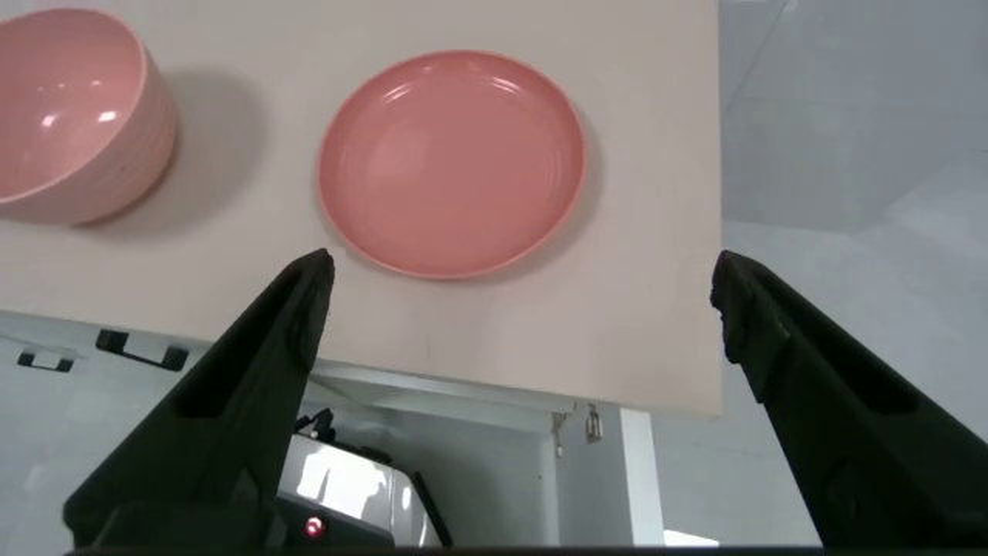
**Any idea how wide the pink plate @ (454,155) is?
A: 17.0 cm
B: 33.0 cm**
A

